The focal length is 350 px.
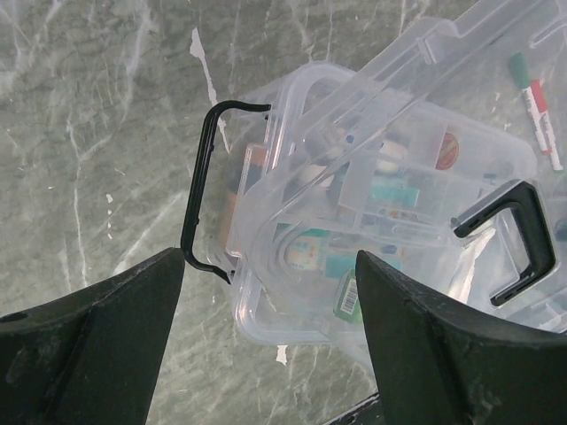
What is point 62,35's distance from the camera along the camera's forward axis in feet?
0.770

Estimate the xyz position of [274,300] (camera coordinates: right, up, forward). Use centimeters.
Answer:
(-0.5, -4.9, 19.7)

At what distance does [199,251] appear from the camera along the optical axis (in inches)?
12.04

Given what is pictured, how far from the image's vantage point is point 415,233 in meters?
0.225

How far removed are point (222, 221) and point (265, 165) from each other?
0.145 meters

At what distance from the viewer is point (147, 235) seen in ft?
0.937

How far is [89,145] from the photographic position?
0.838ft

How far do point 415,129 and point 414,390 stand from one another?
0.511 ft

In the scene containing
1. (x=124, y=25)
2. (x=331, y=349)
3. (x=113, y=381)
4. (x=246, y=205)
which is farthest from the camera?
(x=331, y=349)

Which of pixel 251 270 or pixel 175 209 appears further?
pixel 175 209

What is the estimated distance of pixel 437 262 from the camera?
247 millimetres

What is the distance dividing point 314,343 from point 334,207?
89 millimetres

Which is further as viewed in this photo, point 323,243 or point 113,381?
point 323,243

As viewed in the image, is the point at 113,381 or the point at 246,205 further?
the point at 246,205

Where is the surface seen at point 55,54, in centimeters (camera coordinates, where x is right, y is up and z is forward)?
(-15.6, 11.0, 23.6)

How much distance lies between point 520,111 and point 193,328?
450 mm

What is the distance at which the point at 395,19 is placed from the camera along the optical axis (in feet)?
1.077

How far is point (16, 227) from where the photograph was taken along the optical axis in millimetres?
249

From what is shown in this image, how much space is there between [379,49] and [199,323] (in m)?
0.310

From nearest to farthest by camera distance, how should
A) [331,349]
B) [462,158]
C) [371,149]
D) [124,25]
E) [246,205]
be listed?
[246,205]
[371,149]
[462,158]
[124,25]
[331,349]

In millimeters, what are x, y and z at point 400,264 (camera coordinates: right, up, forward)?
(78, -33, 228)

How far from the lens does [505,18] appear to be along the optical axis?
378 millimetres

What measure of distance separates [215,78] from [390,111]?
0.151 m
